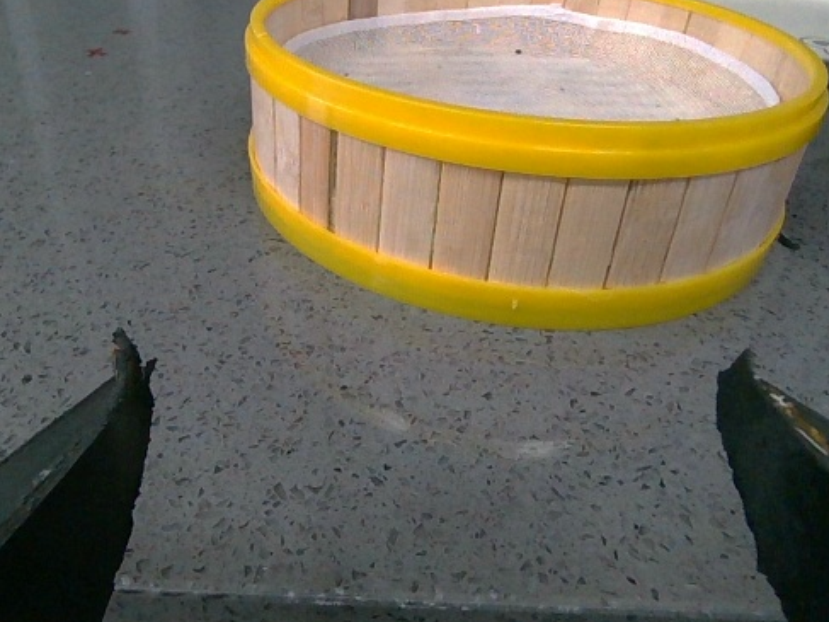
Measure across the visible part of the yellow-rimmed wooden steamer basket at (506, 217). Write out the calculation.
Real size ≈ 18.3 cm
Edge pixels: (253, 110), (791, 183)
Size in pixels = sqrt((791 - 253)^2 + (183 - 110)^2) = 543 px
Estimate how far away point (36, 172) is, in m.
0.286
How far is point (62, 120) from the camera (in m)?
0.335
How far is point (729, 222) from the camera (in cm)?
20.7
